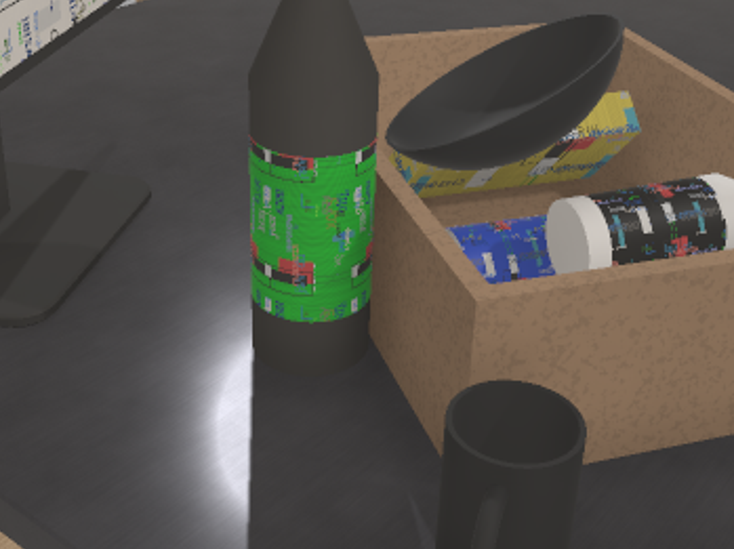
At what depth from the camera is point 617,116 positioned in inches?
34.21

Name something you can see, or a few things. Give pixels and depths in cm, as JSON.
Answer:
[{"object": "mug", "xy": [507, 491], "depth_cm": 51.6}, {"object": "bottle", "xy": [663, 221], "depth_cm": 67.4}]

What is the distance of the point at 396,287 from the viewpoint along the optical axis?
0.677 m

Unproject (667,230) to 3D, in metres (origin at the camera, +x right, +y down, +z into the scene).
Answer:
(0.181, -0.027, 0.674)

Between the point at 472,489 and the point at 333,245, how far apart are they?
189mm

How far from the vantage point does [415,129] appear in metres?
0.810

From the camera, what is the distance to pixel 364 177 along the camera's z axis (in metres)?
0.651

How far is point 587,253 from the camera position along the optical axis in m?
0.663

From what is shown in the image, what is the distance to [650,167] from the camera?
919 mm

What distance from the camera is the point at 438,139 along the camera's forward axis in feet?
2.656

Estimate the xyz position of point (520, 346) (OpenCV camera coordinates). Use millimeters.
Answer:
(79, 36, 582)

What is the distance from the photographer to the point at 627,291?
0.587 metres
